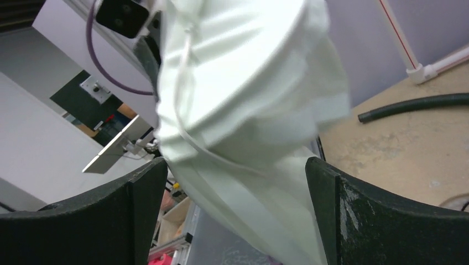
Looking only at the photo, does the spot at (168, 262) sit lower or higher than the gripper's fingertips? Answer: lower
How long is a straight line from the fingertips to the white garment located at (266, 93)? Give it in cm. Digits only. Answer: 4.6
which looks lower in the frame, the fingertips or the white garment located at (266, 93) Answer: the fingertips
